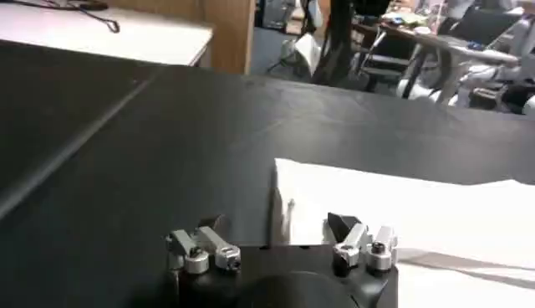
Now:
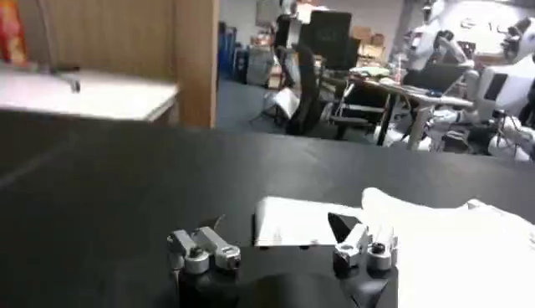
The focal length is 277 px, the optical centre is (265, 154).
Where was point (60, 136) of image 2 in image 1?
[124, 81]
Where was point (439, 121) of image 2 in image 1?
[473, 77]
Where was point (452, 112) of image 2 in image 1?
[490, 68]
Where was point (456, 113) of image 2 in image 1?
[494, 69]
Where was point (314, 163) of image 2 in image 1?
[377, 119]
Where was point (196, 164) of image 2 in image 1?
[265, 115]
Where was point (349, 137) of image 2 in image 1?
[377, 91]
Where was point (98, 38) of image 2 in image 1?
out of view
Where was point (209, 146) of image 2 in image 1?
[270, 97]
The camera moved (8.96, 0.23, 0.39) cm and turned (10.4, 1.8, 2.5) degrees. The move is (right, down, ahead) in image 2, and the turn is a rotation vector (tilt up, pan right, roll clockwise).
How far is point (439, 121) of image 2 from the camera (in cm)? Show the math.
Match in image 1: (473, 77)
Lens distortion: small
Without the rotation = (473, 77) rotated by (-10.4, -1.8, -2.5) degrees = (451, 122)
Disparity in x = 451 - 439 = 12 px
Pixels from centre = 451 - 265 = 186 px
Depth = (focal length · move right - pixels from centre · move ahead) / disparity = (277 · 8.96 - 186 · 0.39) / 12 = (2481.92 - 72.54) / 12 = 2409.38 / 12 = 200.8 cm
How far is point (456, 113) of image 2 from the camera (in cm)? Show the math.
Match in image 1: (494, 69)
Lens distortion: small
Without the rotation = (494, 69) rotated by (-10.4, -1.8, -2.5) degrees = (468, 114)
Disparity in x = 468 - 456 = 12 px
Pixels from centre = 468 - 265 = 203 px
Depth = (focal length · move right - pixels from centre · move ahead) / disparity = (277 · 8.96 - 203 · 0.39) / 12 = (2481.92 - 79.17) / 12 = 2402.75 / 12 = 200.2 cm
